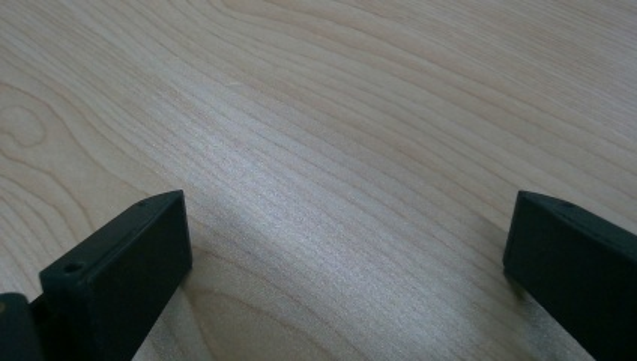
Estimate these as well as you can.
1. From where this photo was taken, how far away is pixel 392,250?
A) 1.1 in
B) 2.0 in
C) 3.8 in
C
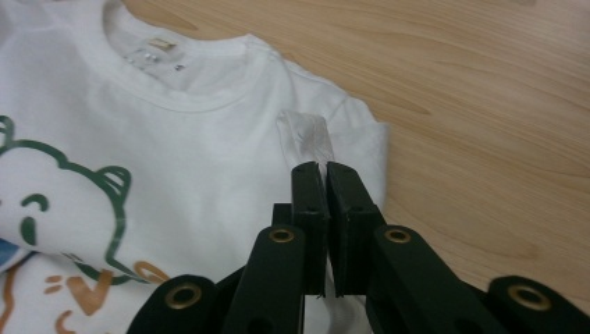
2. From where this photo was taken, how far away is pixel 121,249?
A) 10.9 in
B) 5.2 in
B
